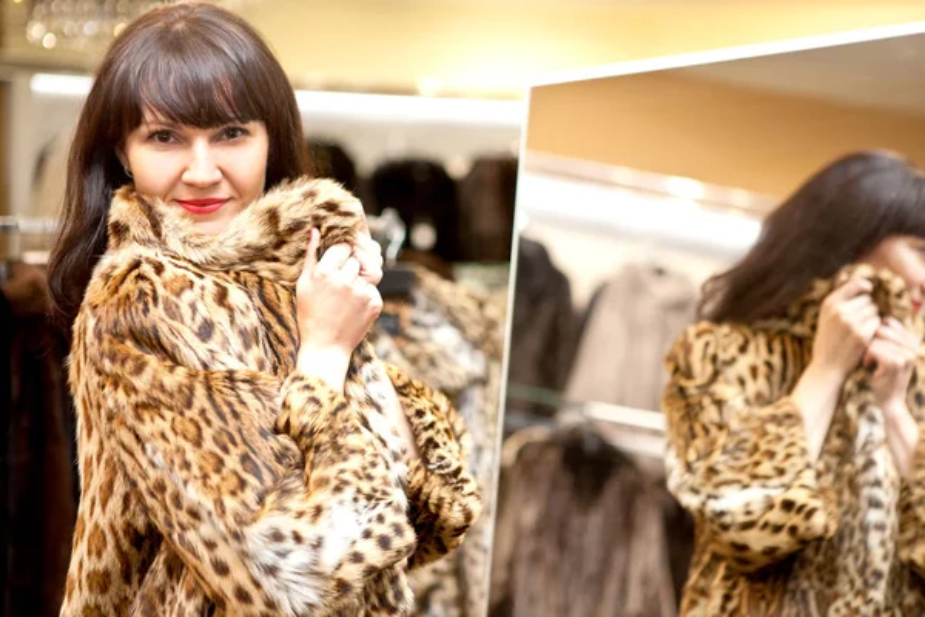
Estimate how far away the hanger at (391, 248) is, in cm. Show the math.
Edge pixels: (385, 209), (401, 300)
Physical size ~ 21.0 cm
Size in the image = sqrt((401 - 385)**2 + (300 - 209)**2) = 92 px
Focal length ~ 1180 px
Distance from the camera = focal length * physical size / size in the image = 1180 * 21.0 / 92 = 269.3 cm
